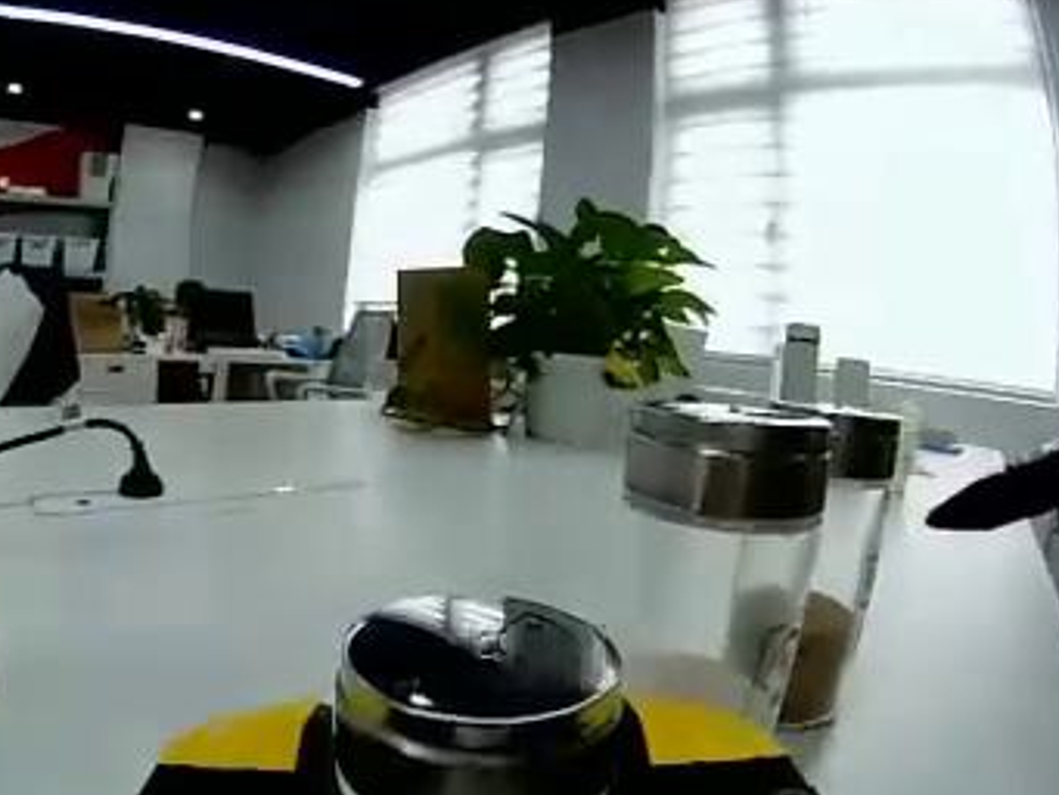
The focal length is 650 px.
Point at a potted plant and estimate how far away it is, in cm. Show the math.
Pixel: (591, 293)
Edges: (493, 347), (690, 292)
Size in the image = sqrt((690 - 493)^2 + (347 - 292)^2) = 205 px
Physical size: about 30.4 cm
Depth = focal length * physical size / size in the image = 650 * 30.4 / 205 = 96.4 cm
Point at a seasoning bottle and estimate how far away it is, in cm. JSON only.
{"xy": [473, 703], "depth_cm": 8.2}
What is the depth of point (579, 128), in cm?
287.6
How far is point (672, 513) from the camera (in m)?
0.144
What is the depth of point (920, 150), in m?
1.802
